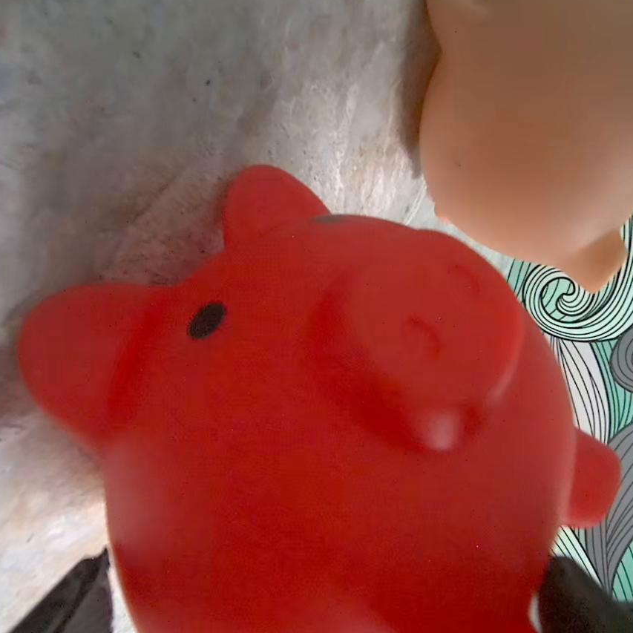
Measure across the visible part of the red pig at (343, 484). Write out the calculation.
Actual size ≈ 8.7 cm
Edge pixels: (130, 613), (554, 357)
Size in pixels = sqrt((554 - 130)^2 + (613 - 357)^2) = 495 px
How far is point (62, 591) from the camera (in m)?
0.083
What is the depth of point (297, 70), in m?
0.139
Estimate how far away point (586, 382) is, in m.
0.787
